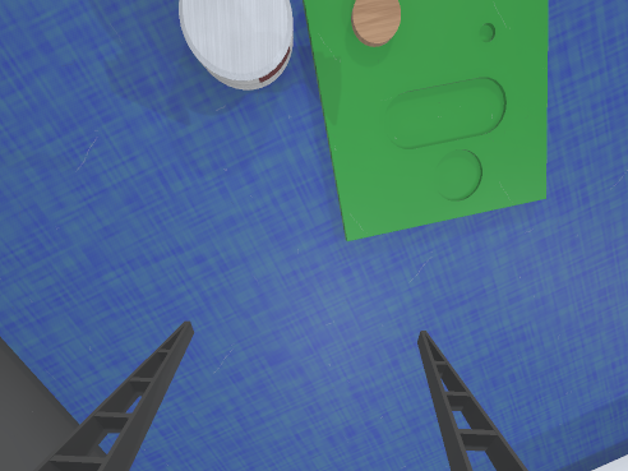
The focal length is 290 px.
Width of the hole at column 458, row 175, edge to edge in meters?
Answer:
0.051 m
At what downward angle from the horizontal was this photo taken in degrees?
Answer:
77 deg
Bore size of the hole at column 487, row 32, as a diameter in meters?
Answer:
0.015 m
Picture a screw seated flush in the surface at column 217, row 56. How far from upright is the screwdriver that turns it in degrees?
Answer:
0 deg
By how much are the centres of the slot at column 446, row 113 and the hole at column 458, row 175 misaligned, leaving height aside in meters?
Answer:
0.060 m
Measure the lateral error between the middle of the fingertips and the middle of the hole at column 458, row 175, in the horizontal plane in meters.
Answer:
0.175 m
